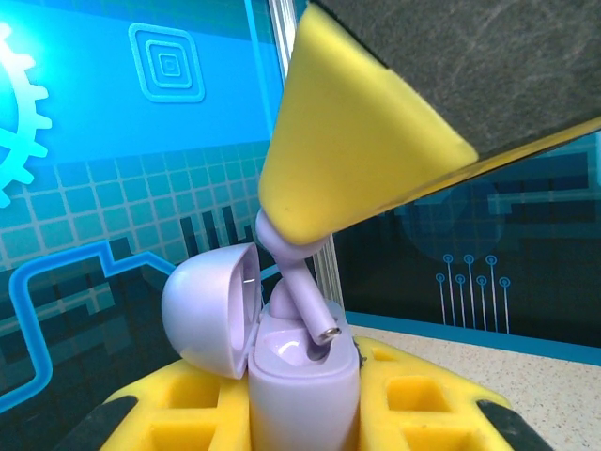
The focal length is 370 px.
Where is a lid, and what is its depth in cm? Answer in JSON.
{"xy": [211, 293], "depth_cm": 7.3}
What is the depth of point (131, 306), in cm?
51.6
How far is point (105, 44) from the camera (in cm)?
49.9
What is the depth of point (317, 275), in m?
0.830
